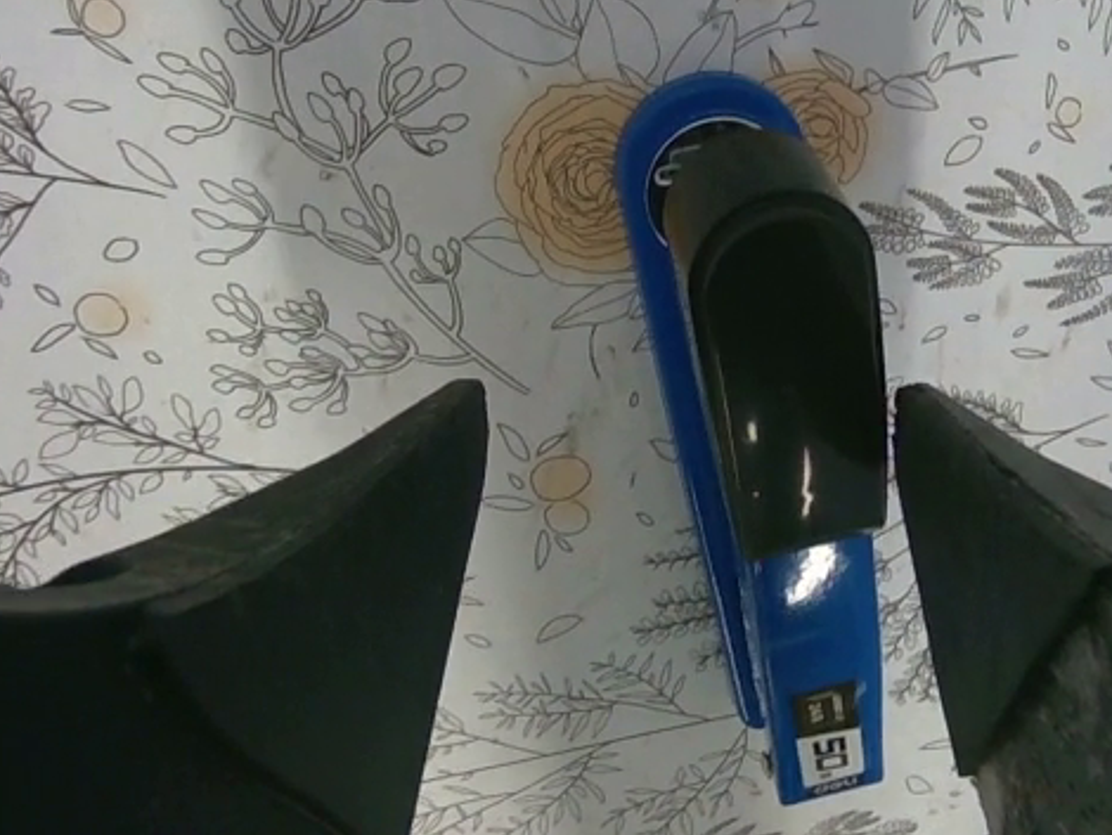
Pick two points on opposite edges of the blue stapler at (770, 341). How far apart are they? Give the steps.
Physical size ≈ 14.9 cm
Endpoints: (713, 75), (867, 784)
Apparent size = √((867 − 713)² + (784 − 75)²) = 726 px
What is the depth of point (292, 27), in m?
0.16
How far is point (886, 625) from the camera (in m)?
0.23
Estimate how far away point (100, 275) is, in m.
0.17
